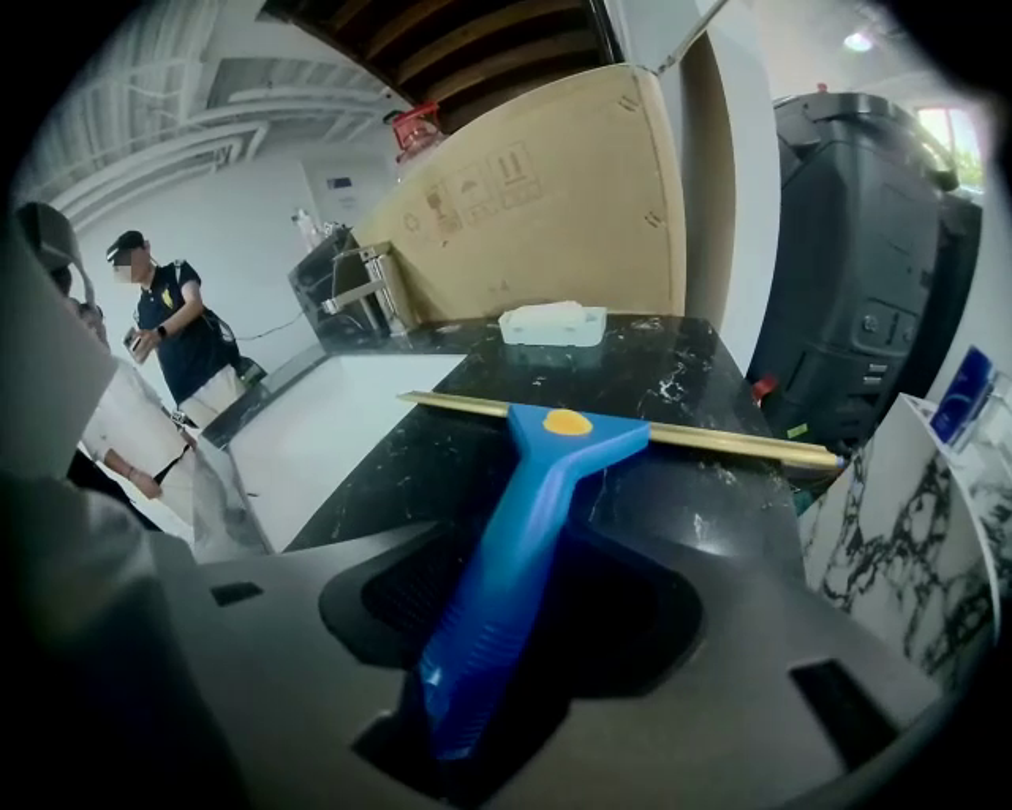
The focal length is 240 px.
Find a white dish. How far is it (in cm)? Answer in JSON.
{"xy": [552, 325], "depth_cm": 25.5}
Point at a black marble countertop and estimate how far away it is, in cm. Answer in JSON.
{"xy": [680, 372], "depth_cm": 18.1}
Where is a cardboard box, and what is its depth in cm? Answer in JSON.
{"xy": [538, 208], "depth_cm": 23.6}
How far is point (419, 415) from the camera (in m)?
0.19
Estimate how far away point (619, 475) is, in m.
0.12
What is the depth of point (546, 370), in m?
0.23
